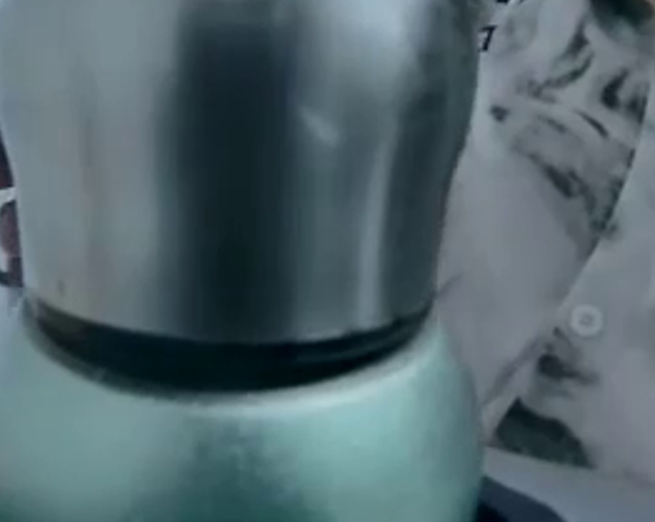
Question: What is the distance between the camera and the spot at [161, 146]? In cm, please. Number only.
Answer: 5.0

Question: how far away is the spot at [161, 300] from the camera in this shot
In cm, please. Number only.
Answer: 5.6

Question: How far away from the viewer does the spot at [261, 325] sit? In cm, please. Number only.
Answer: 6.1

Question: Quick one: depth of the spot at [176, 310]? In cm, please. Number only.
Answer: 5.7

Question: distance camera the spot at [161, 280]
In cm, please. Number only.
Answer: 5.5

